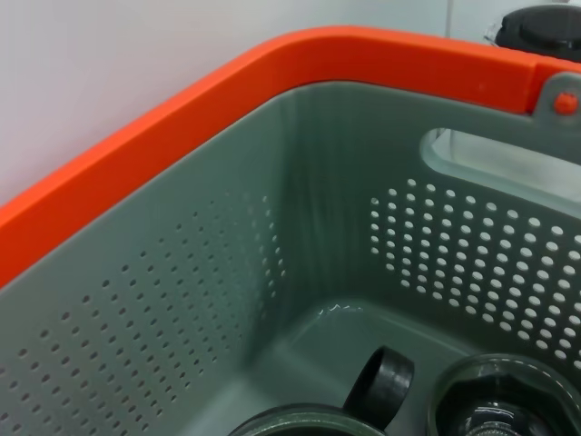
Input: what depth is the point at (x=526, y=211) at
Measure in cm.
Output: 25.5 centimeters
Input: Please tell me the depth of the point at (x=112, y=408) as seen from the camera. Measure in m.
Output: 0.270 meters
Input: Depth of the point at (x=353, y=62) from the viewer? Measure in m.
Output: 0.254 meters
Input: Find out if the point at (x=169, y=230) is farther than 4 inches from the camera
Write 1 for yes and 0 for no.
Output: 1
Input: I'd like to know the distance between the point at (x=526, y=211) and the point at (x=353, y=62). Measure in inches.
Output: 4.1 inches
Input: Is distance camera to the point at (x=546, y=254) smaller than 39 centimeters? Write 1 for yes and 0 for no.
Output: 1
